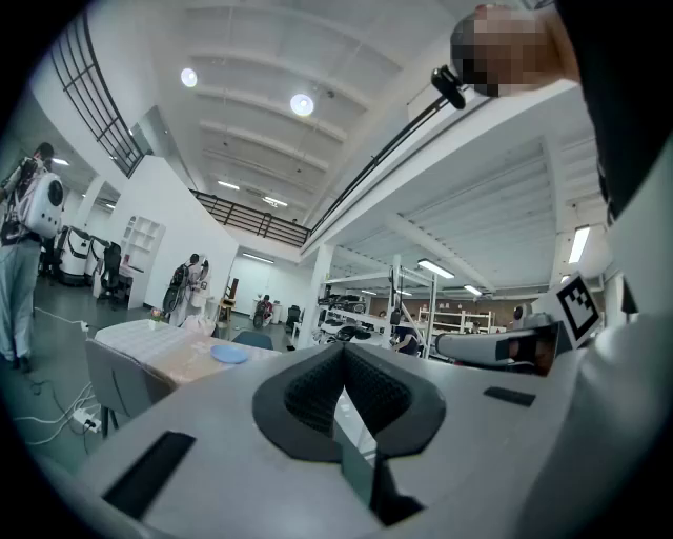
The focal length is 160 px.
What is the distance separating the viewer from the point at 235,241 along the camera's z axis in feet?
10.68

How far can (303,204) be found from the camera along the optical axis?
8.06 m

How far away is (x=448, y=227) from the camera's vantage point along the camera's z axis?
6.992ft

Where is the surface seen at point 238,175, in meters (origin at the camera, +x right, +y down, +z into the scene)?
(-4.818, -4.439, 6.265)

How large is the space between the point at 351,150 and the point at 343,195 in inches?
66.31

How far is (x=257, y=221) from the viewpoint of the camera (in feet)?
16.49

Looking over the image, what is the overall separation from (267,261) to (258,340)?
488.2 cm

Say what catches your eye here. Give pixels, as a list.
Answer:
- distant table (148,342)

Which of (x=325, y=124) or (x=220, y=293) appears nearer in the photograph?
(x=220, y=293)

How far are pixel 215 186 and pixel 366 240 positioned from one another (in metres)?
8.56

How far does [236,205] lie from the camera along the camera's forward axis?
4735mm

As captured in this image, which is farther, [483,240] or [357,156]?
[357,156]

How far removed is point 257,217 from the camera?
504.1 cm

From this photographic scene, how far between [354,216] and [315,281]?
1.48 metres

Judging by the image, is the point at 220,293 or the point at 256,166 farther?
the point at 256,166

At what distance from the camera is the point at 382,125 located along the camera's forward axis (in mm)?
2939

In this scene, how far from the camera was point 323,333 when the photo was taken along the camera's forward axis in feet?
7.34

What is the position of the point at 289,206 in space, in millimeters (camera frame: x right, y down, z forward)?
(-2654, -3307, 8142)
